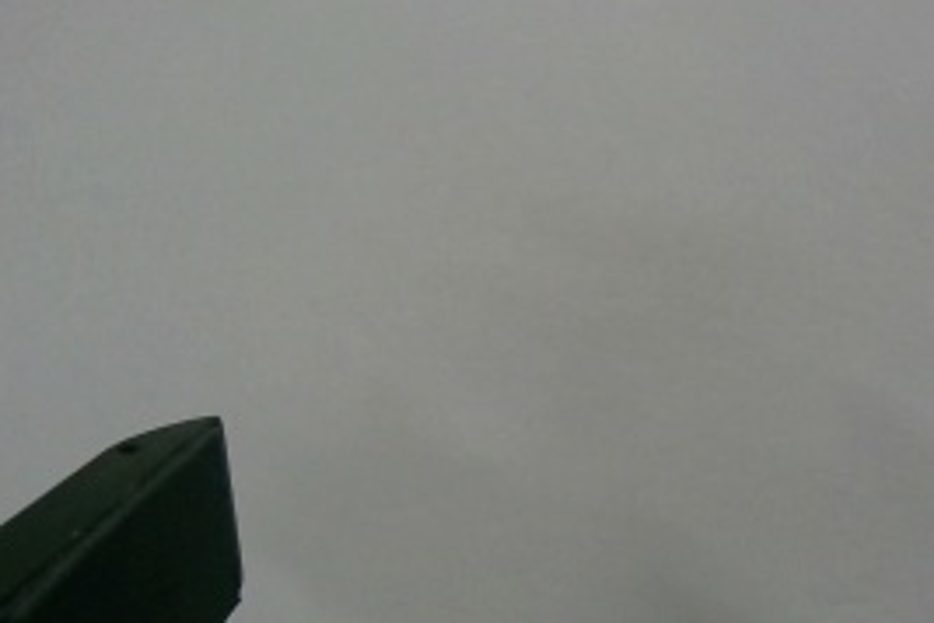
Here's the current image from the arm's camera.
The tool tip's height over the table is 1.8 inches.
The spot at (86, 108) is 0.0 inches above the table.
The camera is 5.9 inches above the table.
